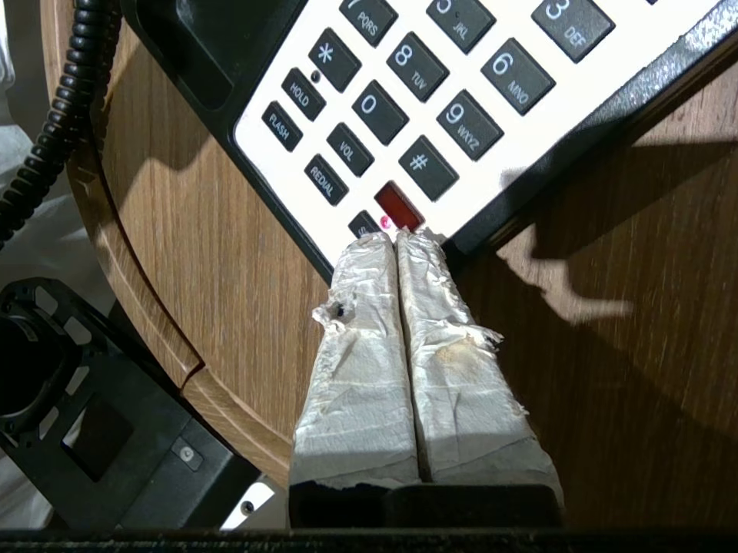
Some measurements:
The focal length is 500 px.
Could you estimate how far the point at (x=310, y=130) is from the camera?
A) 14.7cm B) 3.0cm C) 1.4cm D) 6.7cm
A) 14.7cm
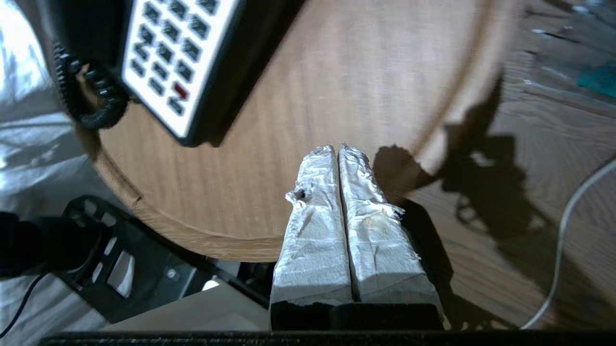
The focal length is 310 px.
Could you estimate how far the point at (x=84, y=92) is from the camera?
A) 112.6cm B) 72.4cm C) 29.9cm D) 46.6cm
C) 29.9cm
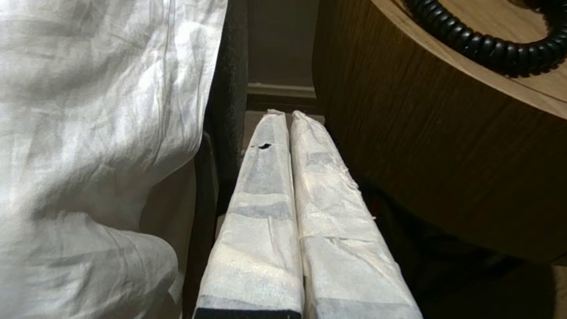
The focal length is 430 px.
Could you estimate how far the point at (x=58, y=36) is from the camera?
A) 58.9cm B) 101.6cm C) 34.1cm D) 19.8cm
D) 19.8cm
